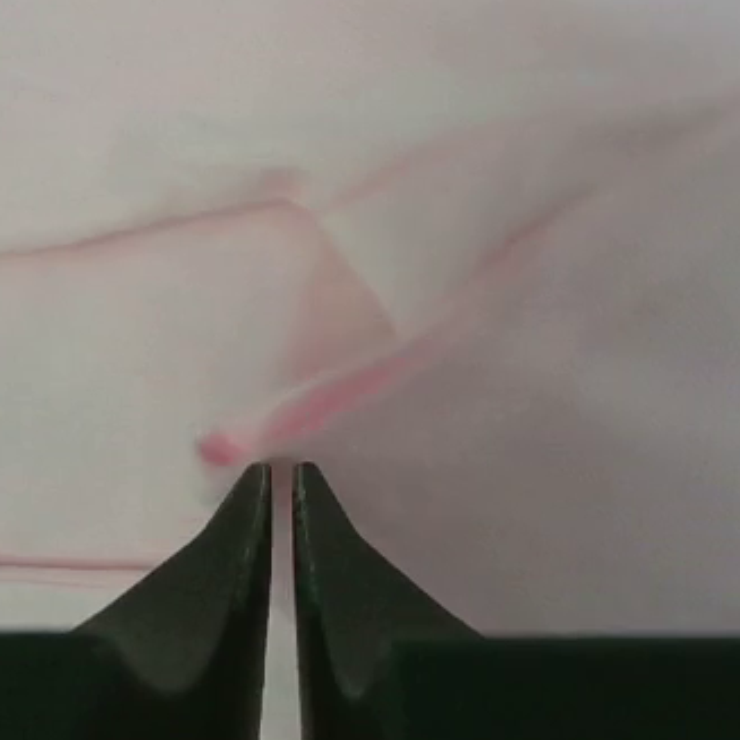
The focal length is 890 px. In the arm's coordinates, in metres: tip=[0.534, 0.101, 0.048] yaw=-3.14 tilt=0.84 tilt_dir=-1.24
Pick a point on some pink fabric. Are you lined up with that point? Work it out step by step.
Pink fabric: pixel (530, 170)
Spot straight below the gripper: (332, 450)
Error right in the image ~ 0.037 m
Error up in the image ~ 0.053 m
Image right, in the arm's axes = (cos(yaw), sin(yaw)) = (cos(-3.14), sin(-3.14)) = (-1.000, -0.002)
Image up, in the arm's axes = (-sin(yaw), cos(yaw)) = (0.002, -1.000)
Move = error right * image right + error up * image up = 0.037 * (-1.000, -0.002) + 0.053 * (0.002, -1.000) = (-0.037, -0.053) m
Target = tip + move = (0.534, 0.101) + (-0.037, -0.053) = (0.497, 0.048) m
Distance to move = sqrt((-0.037)**2 + (-0.053)**2) = 0.065 m
Lined up (within 0.02 m)? 0.065 >= 0.02, so no
